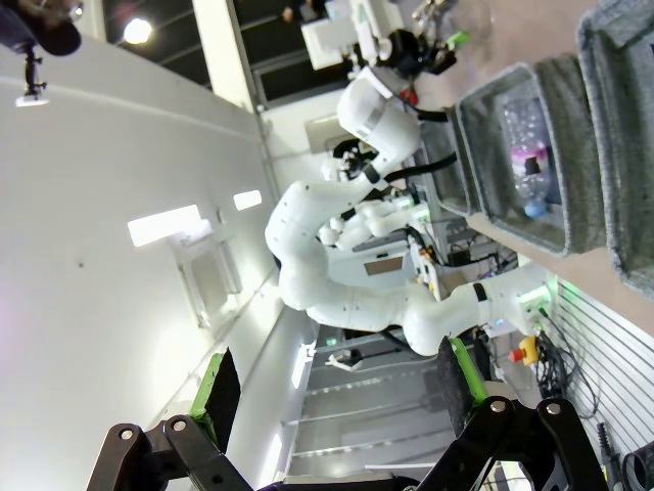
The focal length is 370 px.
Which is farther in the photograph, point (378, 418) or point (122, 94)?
point (378, 418)

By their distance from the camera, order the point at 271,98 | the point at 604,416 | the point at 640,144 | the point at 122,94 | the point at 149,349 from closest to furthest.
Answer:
the point at 640,144 < the point at 604,416 < the point at 149,349 < the point at 122,94 < the point at 271,98

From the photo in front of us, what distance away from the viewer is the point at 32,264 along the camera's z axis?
1391mm

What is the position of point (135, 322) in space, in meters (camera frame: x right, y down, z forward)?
(-1.157, 0.425, 2.064)

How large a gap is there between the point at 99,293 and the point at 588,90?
2208 millimetres

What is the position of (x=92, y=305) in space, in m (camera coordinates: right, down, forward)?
(-1.256, 0.283, 1.743)

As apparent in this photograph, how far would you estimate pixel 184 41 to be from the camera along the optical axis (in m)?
5.29

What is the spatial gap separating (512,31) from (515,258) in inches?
93.32

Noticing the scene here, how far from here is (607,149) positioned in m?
0.24

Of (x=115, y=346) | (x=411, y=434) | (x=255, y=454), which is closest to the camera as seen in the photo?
(x=115, y=346)

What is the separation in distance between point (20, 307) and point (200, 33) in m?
5.71

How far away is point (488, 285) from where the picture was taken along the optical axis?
883 mm

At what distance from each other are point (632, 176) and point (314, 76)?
6.25 metres

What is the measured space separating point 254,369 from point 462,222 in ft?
7.94

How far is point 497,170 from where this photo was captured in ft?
1.94

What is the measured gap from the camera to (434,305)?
859 mm

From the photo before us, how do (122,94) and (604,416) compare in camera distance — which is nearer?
(604,416)

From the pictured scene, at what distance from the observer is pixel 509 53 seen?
46.7cm

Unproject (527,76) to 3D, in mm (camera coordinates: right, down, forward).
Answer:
(253, -220, 381)

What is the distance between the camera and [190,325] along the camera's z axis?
2.64 metres

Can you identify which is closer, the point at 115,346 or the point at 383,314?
the point at 383,314

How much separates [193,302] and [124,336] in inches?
33.11

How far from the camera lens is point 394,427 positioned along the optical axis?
3598mm
